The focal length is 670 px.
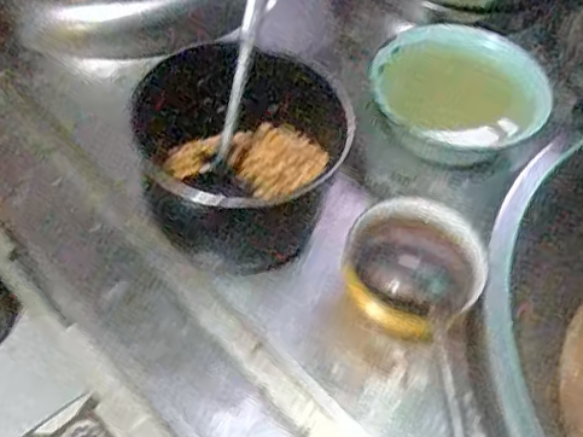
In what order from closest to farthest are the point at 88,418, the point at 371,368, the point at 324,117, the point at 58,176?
the point at 371,368 → the point at 324,117 → the point at 58,176 → the point at 88,418

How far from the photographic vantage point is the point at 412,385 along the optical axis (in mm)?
723

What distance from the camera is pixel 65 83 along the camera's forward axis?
1000mm

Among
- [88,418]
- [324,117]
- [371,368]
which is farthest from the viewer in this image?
[88,418]

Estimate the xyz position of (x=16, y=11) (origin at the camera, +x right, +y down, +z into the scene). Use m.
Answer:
(-0.419, -0.315, 1.004)

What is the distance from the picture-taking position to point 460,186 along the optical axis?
0.90m

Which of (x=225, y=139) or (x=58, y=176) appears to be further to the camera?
(x=58, y=176)

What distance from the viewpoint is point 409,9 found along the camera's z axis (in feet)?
3.34

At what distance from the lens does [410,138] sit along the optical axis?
88.6 centimetres

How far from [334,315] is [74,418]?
0.87 metres

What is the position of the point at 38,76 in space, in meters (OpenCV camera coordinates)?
(-0.384, -0.215, 1.002)

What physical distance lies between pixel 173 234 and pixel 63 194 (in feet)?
0.98

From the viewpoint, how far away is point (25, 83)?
3.279ft

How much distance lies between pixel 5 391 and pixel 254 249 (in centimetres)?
90.0

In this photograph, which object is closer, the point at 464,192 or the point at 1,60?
the point at 464,192

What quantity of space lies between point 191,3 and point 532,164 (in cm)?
55.1

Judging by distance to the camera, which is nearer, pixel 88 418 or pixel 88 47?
pixel 88 47

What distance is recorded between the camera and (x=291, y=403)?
71.8 cm

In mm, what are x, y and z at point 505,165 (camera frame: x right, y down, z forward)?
(276, -68, 885)

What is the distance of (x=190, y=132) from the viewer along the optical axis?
0.81 m

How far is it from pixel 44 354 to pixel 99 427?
0.20 m

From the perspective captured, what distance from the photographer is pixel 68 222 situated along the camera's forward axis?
1.01 m

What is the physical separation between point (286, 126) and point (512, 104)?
297 millimetres
